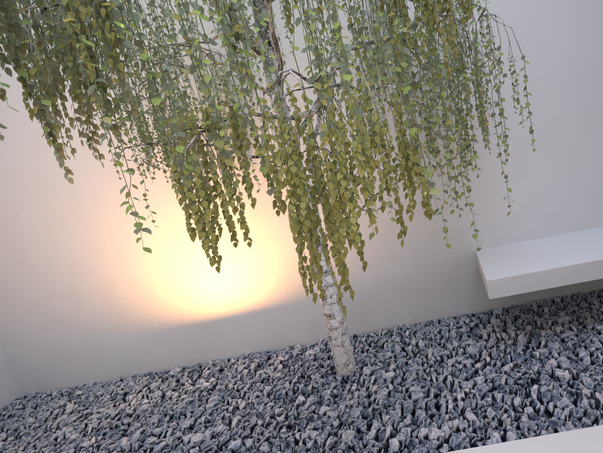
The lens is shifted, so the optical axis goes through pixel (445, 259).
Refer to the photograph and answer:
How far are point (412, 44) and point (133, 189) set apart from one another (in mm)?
2174

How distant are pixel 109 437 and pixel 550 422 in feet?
7.40

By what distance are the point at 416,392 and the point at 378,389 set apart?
0.74 ft

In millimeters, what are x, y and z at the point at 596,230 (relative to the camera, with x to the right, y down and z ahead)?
(963, -181, 3082)

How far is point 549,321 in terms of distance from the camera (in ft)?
9.42

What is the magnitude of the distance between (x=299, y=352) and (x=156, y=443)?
0.96 m

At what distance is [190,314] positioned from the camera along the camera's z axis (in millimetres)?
3257

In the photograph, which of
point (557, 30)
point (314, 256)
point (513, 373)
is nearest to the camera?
point (314, 256)

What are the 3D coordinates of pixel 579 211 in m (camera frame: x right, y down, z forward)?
(0.87, -0.31, 3.13)

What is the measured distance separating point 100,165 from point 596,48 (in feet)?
9.99

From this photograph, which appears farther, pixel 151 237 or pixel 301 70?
pixel 151 237

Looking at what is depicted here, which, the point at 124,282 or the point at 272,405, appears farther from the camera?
the point at 124,282

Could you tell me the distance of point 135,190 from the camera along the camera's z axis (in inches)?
120

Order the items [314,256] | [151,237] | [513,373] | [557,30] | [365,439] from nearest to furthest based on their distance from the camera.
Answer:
[314,256] < [365,439] < [513,373] < [557,30] < [151,237]

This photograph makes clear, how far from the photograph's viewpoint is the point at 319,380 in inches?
107

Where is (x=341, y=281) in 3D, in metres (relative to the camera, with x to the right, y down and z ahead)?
(-0.33, 0.07, 1.66)

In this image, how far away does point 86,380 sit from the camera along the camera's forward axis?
3.36m

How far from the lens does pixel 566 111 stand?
9.78 feet

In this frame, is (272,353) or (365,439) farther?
(272,353)

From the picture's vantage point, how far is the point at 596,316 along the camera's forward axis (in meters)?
2.84

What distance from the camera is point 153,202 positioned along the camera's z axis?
3.08 m

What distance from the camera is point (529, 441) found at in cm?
182

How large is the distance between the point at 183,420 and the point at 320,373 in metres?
0.72
